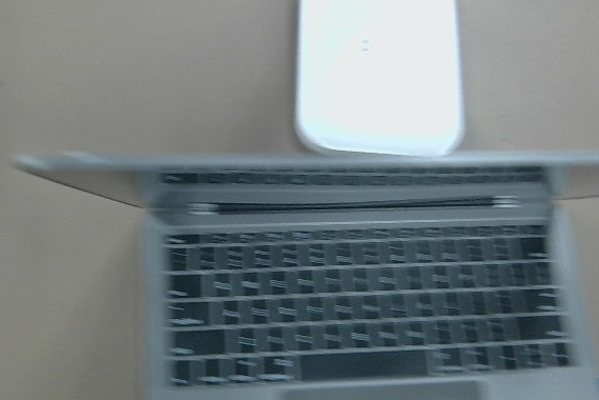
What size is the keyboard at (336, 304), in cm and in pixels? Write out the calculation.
True size ≈ 26.0 cm
Edges: (169, 310), (558, 297)
Size in the image = √((558 − 169)² + (310 − 297)²) = 389 px
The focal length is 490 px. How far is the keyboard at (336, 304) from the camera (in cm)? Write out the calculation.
Distance from the camera = focal length × true size ÷ size in the image = 490 × 26.0 ÷ 389 = 32.8 cm
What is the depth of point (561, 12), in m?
0.368
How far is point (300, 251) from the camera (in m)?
0.330
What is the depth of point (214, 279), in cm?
32.6
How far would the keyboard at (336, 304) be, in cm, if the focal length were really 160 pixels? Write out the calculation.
Distance from the camera = focal length × true size ÷ size in the image = 160 × 26.0 ÷ 389 = 10.7 cm
